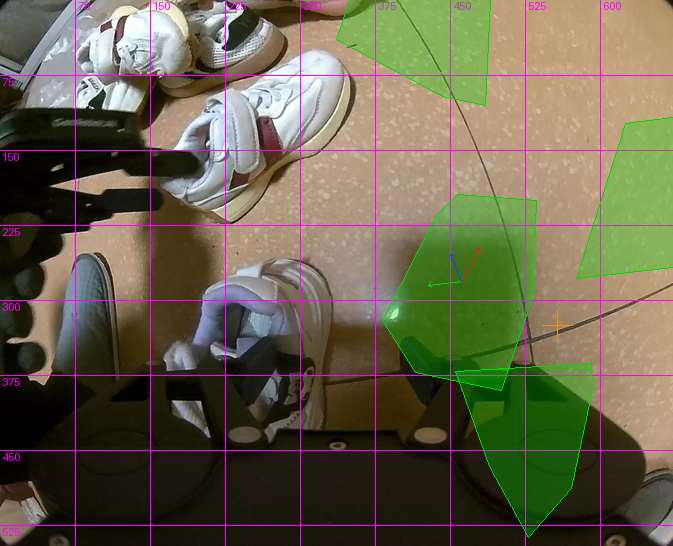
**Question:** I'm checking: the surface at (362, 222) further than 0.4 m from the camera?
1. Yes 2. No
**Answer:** 2. No

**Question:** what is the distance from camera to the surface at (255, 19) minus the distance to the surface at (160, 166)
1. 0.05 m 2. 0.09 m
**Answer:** 1. 0.05 m

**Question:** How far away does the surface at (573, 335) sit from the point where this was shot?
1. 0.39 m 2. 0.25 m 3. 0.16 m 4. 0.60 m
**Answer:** 3. 0.16 m

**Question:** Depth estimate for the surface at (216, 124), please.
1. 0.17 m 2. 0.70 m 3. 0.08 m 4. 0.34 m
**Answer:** 1. 0.17 m

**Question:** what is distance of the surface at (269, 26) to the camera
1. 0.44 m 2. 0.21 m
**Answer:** 2. 0.21 m

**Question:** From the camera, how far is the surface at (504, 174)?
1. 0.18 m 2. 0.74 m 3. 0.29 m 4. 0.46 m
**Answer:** 1. 0.18 m

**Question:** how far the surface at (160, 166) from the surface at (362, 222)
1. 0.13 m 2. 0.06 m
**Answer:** 1. 0.13 m

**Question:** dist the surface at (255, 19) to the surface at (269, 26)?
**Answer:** 0.02 m

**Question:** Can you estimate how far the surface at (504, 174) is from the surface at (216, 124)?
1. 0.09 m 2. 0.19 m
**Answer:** 2. 0.19 m

